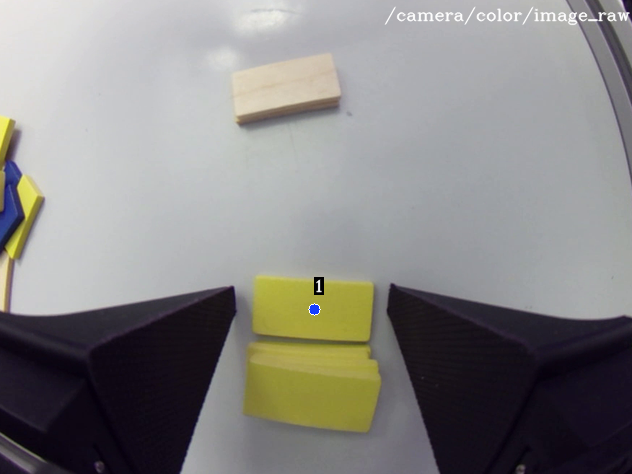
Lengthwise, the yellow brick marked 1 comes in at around 0.044 meters.
